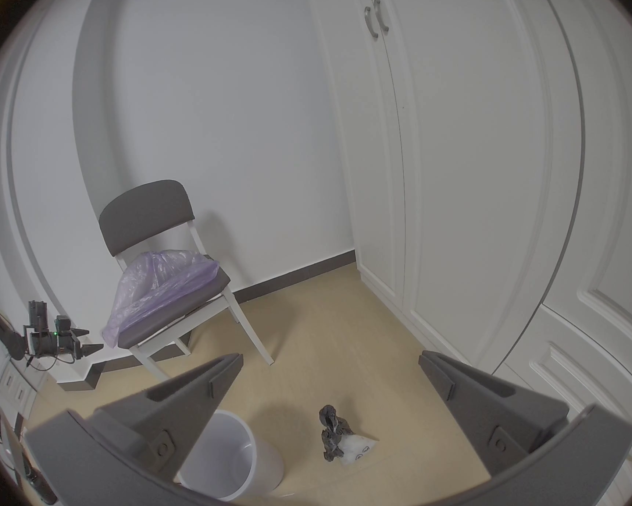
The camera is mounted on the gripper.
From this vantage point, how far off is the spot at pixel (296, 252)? 112.0 cm
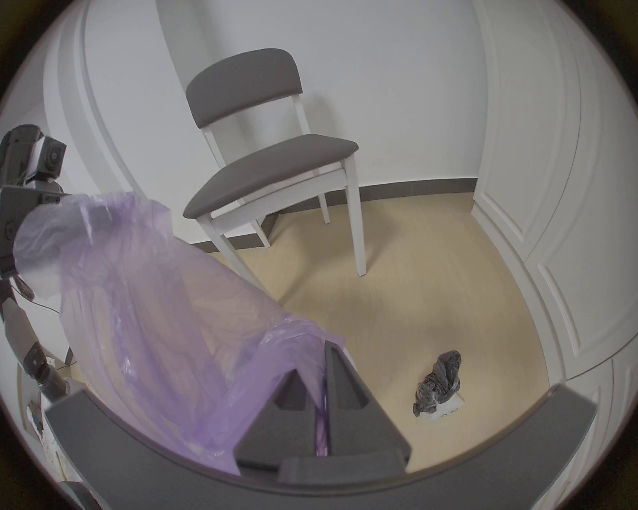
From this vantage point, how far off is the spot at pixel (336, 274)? 63.9 cm
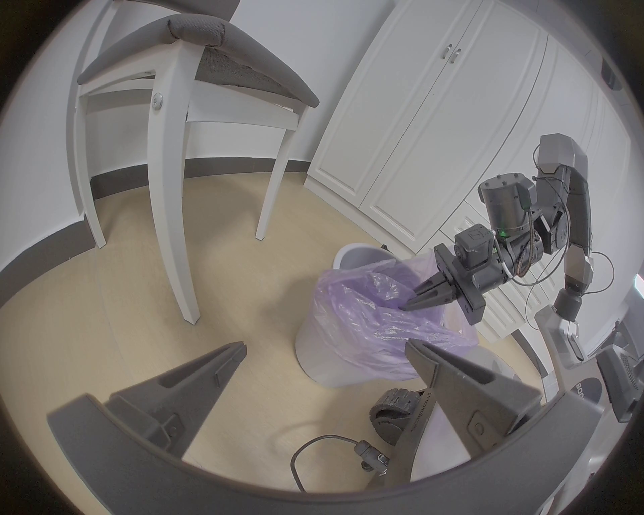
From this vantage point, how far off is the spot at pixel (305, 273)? 54.6 cm
